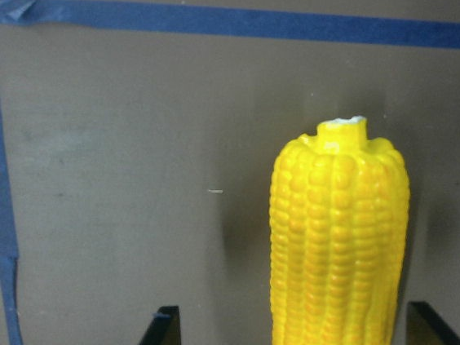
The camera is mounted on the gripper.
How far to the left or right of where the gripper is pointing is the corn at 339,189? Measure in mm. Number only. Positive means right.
14
